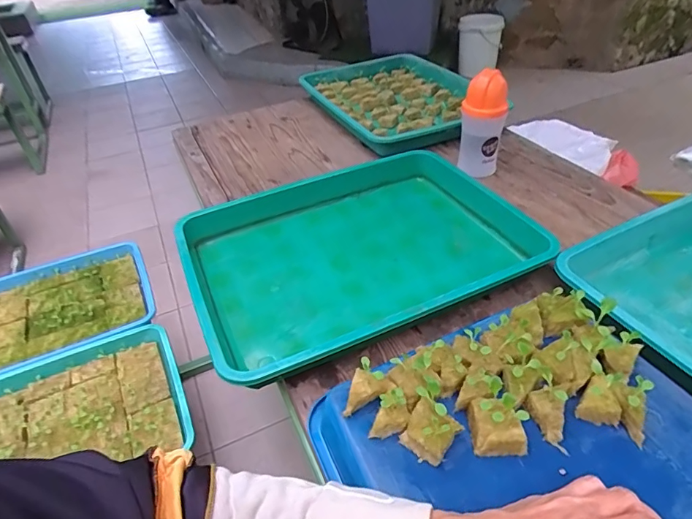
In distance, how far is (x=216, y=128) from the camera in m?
0.95

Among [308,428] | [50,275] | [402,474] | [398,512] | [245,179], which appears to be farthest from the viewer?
[50,275]

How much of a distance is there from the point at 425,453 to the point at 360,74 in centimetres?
93.2

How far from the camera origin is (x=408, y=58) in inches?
42.34

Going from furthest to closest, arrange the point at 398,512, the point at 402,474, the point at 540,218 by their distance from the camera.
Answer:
the point at 540,218, the point at 402,474, the point at 398,512

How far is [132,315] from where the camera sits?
0.95 meters

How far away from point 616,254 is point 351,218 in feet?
1.14

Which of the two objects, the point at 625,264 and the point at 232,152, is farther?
the point at 232,152

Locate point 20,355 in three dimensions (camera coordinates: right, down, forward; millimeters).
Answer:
(-630, 185, 870)

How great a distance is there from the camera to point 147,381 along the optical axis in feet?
2.64

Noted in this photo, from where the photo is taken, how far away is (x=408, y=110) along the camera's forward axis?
90.3 centimetres

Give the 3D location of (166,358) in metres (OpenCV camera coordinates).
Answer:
(-0.335, 0.185, 0.839)

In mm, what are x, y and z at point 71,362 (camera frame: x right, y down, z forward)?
(-512, 192, 837)

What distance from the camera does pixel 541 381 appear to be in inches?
14.45

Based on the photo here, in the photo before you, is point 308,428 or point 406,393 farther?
point 308,428

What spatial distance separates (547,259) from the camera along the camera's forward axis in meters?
0.51

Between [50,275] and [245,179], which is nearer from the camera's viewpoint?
[245,179]

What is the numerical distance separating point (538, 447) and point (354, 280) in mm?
285

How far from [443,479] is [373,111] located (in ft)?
2.46

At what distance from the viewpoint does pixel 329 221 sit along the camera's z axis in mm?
668

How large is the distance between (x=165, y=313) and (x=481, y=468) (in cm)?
147.1

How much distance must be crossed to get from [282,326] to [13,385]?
610 millimetres

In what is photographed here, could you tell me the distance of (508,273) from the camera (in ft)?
1.62
